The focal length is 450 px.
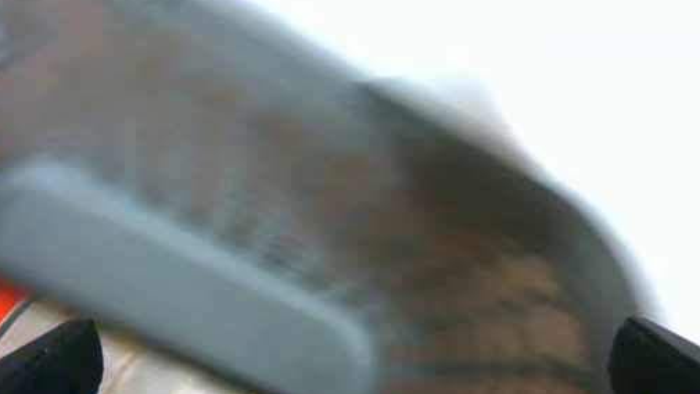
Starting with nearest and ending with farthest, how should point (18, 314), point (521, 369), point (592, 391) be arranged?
point (592, 391) < point (521, 369) < point (18, 314)

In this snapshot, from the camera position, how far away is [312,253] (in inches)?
13.47

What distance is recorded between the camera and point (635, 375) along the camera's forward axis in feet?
0.275

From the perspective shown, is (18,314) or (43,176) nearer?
(18,314)

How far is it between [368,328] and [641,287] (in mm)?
218

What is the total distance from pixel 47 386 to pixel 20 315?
29.9 cm

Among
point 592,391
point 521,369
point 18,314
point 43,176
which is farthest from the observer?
point 43,176

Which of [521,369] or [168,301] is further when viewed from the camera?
[168,301]

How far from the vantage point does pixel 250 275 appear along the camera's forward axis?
0.377 m

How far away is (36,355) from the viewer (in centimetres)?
7.6

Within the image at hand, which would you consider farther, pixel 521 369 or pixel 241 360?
pixel 241 360

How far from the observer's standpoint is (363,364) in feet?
1.244

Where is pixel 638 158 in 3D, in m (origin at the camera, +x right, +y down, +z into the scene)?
(0.226, -0.030, 0.343)

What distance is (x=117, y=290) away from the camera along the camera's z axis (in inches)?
13.87

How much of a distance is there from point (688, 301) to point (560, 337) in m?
0.299

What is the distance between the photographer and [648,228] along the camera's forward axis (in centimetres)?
38.8

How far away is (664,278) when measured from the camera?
1.389 ft

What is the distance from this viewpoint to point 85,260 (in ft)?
1.148

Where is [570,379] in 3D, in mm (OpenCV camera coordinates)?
(114, 94, 228)

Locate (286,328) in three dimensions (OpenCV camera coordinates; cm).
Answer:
(-5.3, 10.9, 37.6)

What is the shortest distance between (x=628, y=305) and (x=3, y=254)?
398 millimetres

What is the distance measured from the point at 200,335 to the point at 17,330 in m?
0.119

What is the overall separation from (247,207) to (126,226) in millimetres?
115
